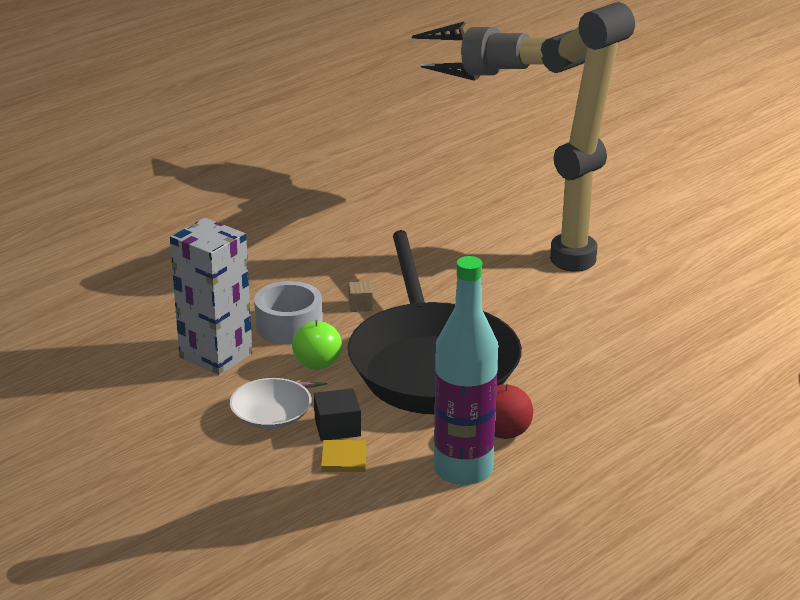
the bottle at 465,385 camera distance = 6.3ft
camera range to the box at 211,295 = 7.1ft
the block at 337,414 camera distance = 6.8ft
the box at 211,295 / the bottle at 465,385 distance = 1.4ft
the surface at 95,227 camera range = 8.5ft
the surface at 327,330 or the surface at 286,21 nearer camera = the surface at 327,330
